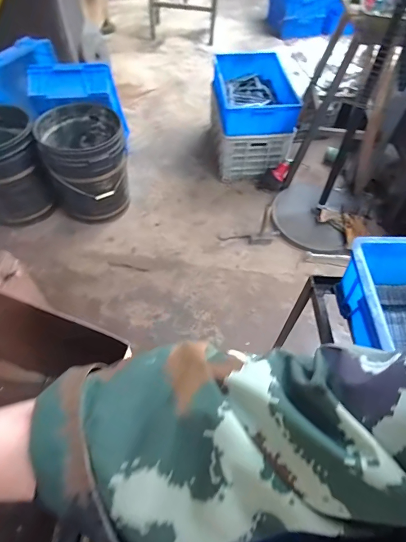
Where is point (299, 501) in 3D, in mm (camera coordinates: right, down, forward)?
(50, 120, 185)

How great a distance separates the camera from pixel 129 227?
1.748 meters

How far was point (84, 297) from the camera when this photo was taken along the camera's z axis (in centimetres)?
146.4

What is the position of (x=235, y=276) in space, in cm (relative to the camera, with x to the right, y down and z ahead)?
(14.5, 2.5, 157.9)

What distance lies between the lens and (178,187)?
1.972 m

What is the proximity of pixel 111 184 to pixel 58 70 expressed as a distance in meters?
0.564

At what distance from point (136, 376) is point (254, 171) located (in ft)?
6.005

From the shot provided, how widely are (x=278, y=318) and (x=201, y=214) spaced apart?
0.662 meters

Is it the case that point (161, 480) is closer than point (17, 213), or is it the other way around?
point (161, 480)

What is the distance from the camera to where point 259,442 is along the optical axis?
19.3cm

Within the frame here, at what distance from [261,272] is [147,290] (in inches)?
20.13

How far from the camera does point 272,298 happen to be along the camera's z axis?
4.965ft

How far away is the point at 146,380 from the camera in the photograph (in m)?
0.217

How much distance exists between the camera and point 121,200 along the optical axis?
1.699 m

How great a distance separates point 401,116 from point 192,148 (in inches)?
43.38

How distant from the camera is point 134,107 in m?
2.461

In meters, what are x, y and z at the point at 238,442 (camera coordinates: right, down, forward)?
(0.019, 0.091, 0.188)

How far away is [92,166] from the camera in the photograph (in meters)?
1.485

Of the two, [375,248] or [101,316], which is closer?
[375,248]

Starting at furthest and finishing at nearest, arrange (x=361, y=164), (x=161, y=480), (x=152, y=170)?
(x=152, y=170) > (x=361, y=164) > (x=161, y=480)

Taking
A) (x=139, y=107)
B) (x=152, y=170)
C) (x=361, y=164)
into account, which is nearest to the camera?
(x=361, y=164)

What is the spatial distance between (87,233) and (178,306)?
657 millimetres

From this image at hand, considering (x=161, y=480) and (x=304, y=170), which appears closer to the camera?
(x=161, y=480)
